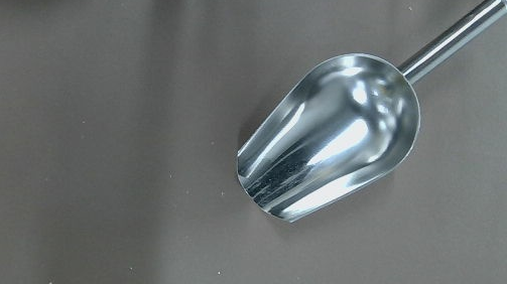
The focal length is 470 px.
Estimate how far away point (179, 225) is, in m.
0.377
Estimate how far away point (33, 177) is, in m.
0.373
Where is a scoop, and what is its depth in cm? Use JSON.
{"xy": [332, 140], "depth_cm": 36.7}
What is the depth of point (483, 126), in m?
0.393
